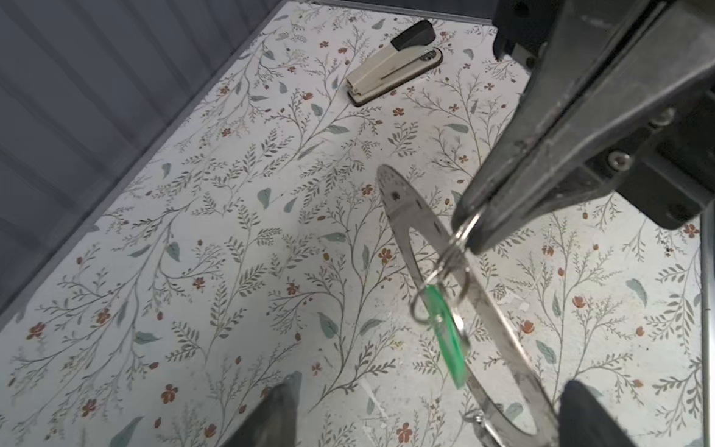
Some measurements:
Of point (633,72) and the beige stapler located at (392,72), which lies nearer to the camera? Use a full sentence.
In the depth comparison of point (633,72) and the beige stapler located at (392,72), the closer one is point (633,72).

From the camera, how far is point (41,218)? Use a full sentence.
Judging by eye, point (41,218) is 59.3 centimetres from the camera.

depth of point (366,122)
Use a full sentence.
The camera depth at point (366,122) is 57.4 centimetres.

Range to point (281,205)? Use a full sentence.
Point (281,205) is at a depth of 54.0 centimetres.

